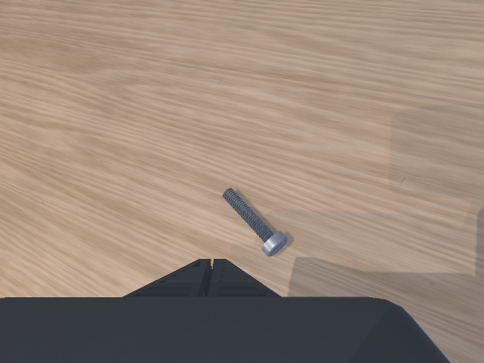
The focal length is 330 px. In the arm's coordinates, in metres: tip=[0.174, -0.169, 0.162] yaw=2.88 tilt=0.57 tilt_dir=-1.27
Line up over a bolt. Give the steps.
Bolt: pixel (269, 239)
Where the gripper would land: (263, 278)
Gap right in the image ~ 0.008 m
Gap up in the image ~ 0.021 m
Image right, in the arm's axes = (cos(yaw), sin(yaw)) = (cos(2.88), sin(2.88)) = (-0.966, 0.259)
Image up, in the arm's axes = (-sin(yaw), cos(yaw)) = (-0.259, -0.966)
Move = gap right * image right + gap up * image up = 0.008 * (-0.966, 0.259) + 0.021 * (-0.259, -0.966) = (-0.013, -0.018) m
Goal = tip + move = (0.174, -0.169) + (-0.013, -0.018) = (0.161, -0.187) m
Length of the move = sqrt((-0.013)**2 + (-0.018)**2) = 0.022 m
Already lined up (within 0.02 m)? 0.022 >= 0.02, so no
